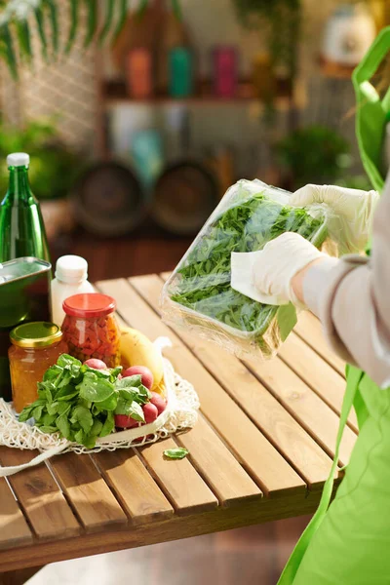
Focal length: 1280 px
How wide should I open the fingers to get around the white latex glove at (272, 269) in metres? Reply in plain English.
Around 0.11 m, I'd say.
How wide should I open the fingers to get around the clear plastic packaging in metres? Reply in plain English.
Around 0.15 m, I'd say.
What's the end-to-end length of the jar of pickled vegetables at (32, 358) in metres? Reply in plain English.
Approximately 0.12 m.
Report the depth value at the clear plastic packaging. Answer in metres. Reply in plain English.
The camera is 1.61 m from the clear plastic packaging.
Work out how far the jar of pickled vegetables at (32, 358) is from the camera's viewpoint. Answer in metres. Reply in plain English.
The camera is 1.64 m from the jar of pickled vegetables at (32, 358).
